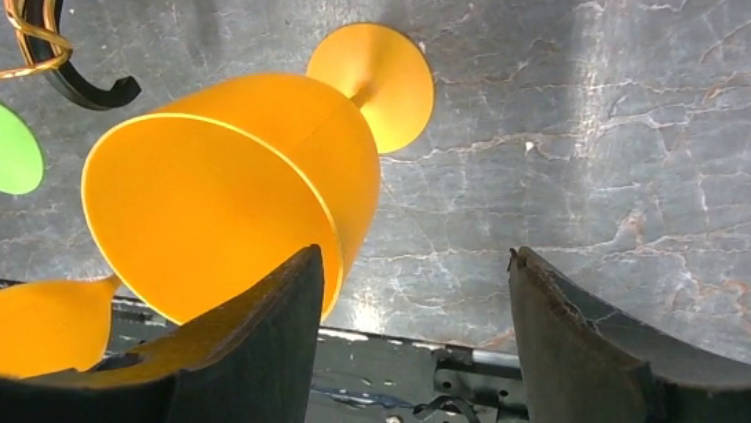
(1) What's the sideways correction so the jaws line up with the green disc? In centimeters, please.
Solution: Left 29.4 cm
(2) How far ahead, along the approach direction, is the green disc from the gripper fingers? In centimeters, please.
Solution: About 18.5 cm
